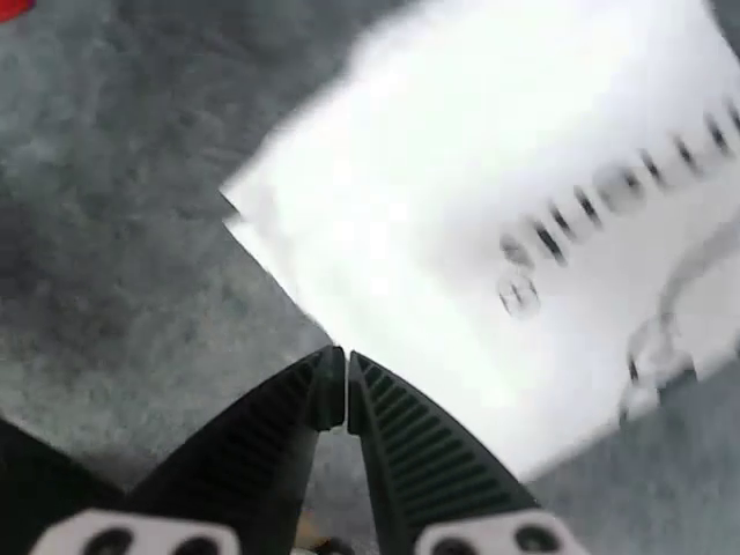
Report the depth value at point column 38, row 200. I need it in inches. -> 8.1 inches
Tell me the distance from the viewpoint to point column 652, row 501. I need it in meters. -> 0.270 meters
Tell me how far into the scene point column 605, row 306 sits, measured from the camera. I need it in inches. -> 8.6 inches
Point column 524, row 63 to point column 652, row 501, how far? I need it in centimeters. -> 22.9 centimeters
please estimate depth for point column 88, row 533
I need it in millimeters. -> 69 millimeters
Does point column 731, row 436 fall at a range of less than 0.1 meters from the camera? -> no
